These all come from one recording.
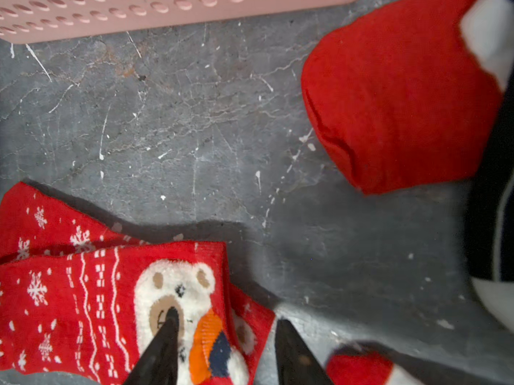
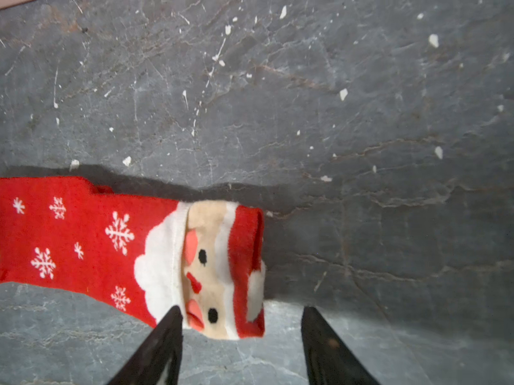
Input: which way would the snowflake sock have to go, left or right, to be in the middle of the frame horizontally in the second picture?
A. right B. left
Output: A
